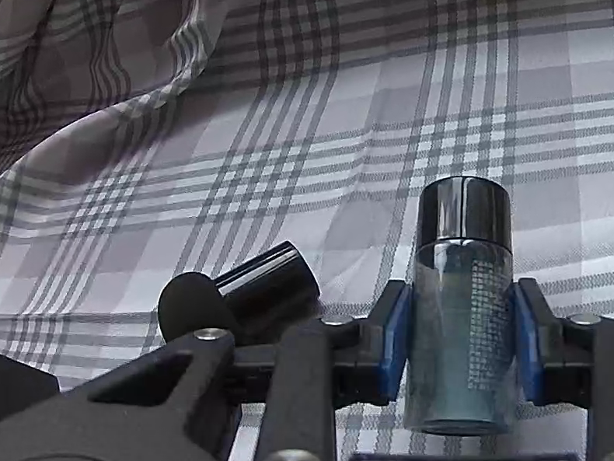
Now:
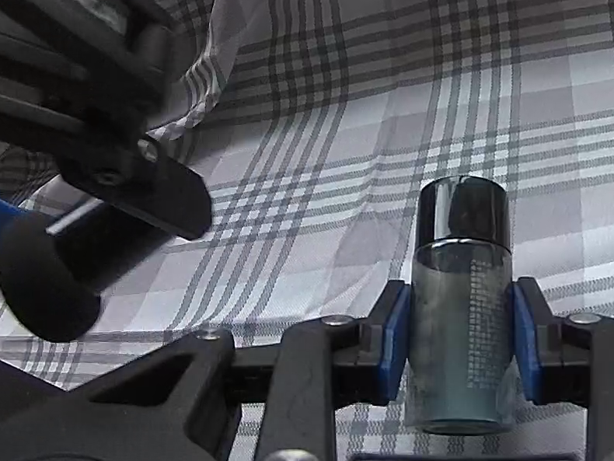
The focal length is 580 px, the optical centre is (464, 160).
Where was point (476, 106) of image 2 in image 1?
[472, 81]
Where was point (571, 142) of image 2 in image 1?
[569, 126]
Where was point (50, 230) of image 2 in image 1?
moved
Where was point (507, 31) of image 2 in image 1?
[505, 3]
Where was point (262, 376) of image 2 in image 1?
on the gripper
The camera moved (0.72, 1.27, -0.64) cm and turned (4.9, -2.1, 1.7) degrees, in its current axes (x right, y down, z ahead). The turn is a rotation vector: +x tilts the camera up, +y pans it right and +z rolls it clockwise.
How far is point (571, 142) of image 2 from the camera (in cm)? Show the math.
In image 1: (569, 126)
Lens distortion: small
With the camera's turn undone = (569, 126) rotated by (-4.9, 2.1, -1.7) degrees = (591, 172)
Shift in y = 172 − 142 = 30 px
Pixels from centre = 172 − 160 = 12 px
Depth = (focal length × move down − pixels from centre × move ahead) / shift = (580 × 1.27 − 12 × (-0.64)) / 30 = (736.6 − (-7.68)) / 30 = 744.28 / 30 = 24.8 cm
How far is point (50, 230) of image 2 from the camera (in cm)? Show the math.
In image 1: it moved, so can't triangulate
Depth ≈ 12.5 cm
